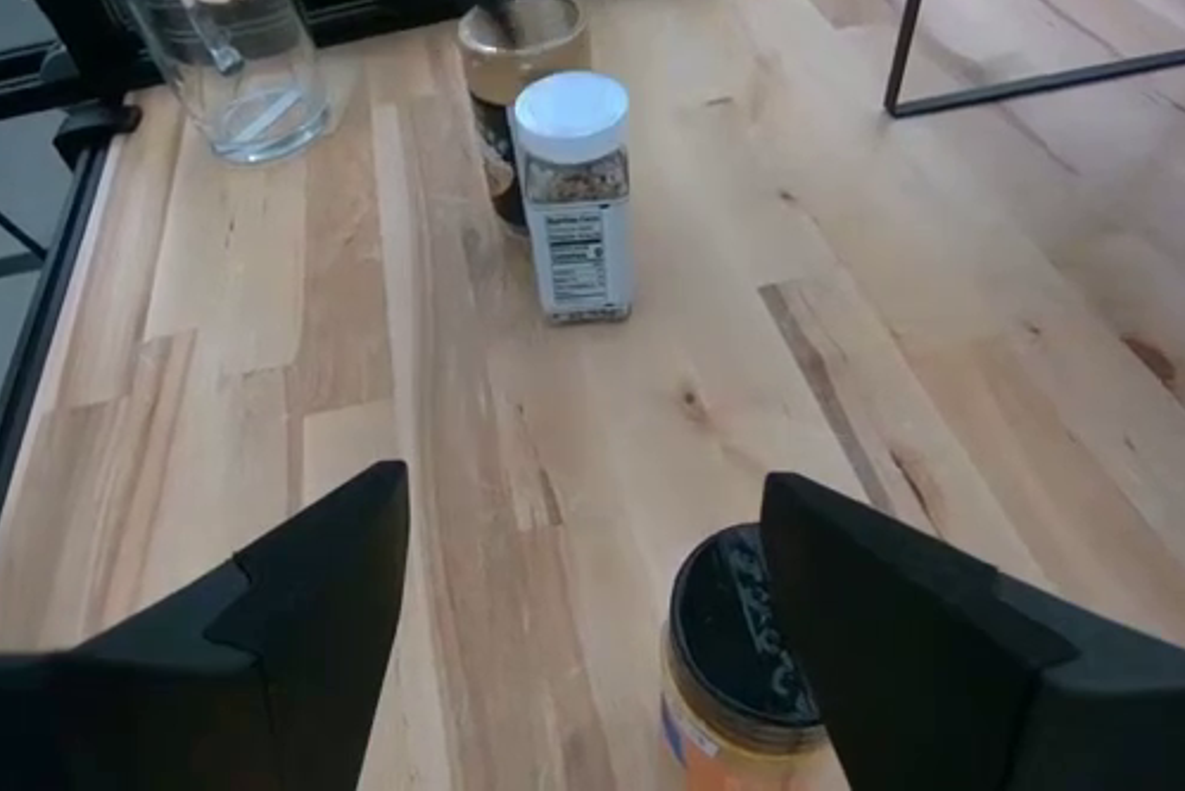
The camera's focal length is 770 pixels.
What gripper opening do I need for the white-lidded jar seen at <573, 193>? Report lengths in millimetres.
43 millimeters
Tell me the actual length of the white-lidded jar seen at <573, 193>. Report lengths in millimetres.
112 millimeters
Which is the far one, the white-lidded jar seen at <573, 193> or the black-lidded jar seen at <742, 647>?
the white-lidded jar
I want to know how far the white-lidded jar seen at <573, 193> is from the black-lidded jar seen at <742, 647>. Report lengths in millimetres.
196 millimeters
